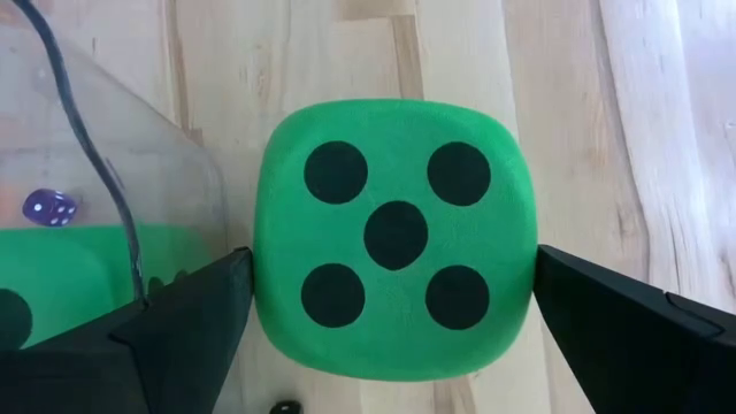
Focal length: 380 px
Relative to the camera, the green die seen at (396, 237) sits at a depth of 9.9 centimetres.
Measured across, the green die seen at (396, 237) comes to 7.6 centimetres.
